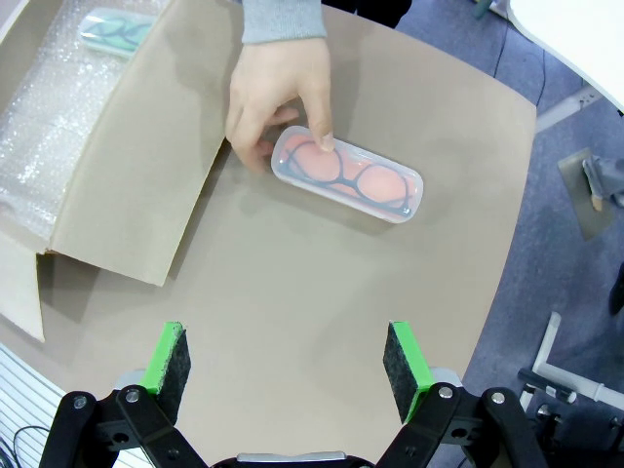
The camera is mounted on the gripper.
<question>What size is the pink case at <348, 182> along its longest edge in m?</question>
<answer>0.165 m</answer>
